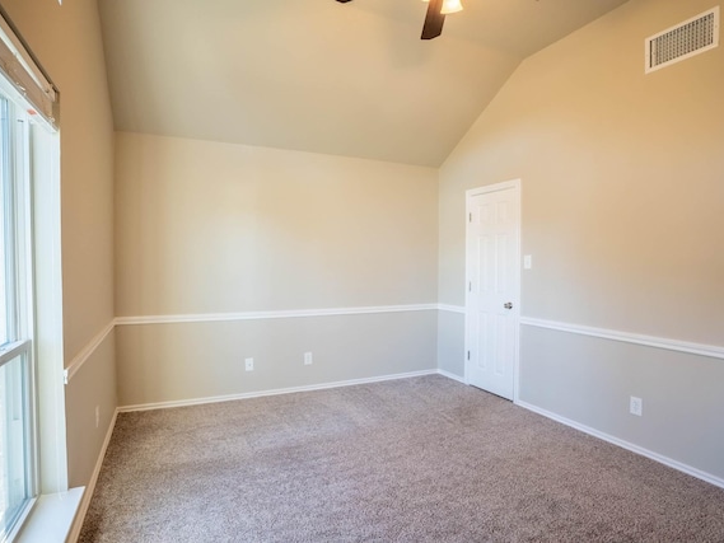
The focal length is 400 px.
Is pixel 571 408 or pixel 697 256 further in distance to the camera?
pixel 571 408

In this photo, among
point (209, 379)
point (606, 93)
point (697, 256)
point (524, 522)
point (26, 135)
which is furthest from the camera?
point (209, 379)

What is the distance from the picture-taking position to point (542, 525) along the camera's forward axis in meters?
2.02

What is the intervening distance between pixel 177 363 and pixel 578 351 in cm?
345

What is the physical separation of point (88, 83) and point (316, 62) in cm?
166

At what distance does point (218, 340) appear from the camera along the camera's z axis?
371 centimetres

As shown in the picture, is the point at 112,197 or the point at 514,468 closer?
the point at 514,468

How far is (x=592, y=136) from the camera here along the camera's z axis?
10.3 ft

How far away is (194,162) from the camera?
11.8 ft

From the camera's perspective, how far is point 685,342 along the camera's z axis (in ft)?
8.60

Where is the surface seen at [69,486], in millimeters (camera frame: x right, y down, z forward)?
(-1430, 1050, 1880)

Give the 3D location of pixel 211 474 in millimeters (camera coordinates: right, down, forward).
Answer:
(-941, 1272, 2440)

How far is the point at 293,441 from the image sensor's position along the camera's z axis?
292 centimetres

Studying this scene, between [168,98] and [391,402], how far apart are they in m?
3.31

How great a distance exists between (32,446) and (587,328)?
3591 mm

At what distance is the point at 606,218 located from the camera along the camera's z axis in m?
3.05

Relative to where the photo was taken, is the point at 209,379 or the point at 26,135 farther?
the point at 209,379

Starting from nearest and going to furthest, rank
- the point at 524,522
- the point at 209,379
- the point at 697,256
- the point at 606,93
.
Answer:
1. the point at 524,522
2. the point at 697,256
3. the point at 606,93
4. the point at 209,379

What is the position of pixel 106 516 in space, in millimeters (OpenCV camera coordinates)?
(-1323, 1269, 1997)

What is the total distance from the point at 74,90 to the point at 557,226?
137 inches

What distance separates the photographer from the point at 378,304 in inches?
176

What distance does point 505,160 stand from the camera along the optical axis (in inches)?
152

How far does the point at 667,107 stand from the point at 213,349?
4.00 meters
